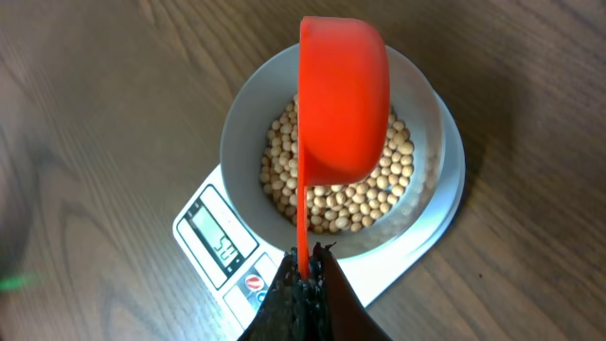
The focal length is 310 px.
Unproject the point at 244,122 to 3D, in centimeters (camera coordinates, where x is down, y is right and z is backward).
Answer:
(-2.8, -3.4, -18.9)

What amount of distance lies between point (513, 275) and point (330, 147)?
172 mm

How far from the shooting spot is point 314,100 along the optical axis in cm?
9.4

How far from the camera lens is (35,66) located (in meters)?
0.397

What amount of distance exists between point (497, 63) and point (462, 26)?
0.125ft

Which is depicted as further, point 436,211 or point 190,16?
point 190,16

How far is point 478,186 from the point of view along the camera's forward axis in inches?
8.07

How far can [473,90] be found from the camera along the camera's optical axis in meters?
0.215

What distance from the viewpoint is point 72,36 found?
1.250ft

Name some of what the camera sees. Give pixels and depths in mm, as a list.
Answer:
- red scoop [343, 104]: 94 mm
- bowl [240, 133]: 188 mm

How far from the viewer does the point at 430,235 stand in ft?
0.582

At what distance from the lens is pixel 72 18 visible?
1.270 feet

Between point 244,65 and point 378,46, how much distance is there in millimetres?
206

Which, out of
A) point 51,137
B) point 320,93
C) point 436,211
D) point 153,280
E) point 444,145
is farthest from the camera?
point 51,137

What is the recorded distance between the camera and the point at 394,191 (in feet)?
0.592

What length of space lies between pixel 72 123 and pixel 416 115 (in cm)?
37.9

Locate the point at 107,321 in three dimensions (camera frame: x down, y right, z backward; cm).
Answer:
(14.7, -18.5, -29.2)

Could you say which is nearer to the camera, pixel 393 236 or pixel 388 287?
pixel 393 236
